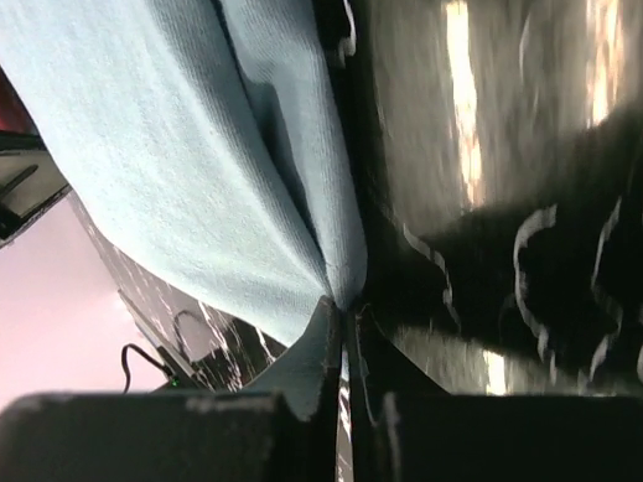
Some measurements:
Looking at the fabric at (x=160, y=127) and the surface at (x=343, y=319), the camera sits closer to the surface at (x=343, y=319).
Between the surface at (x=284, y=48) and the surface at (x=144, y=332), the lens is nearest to the surface at (x=284, y=48).
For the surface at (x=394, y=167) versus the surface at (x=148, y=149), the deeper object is the surface at (x=148, y=149).
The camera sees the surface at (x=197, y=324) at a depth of 40 centimeters.
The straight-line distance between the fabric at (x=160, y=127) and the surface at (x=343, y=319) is 8 centimeters.
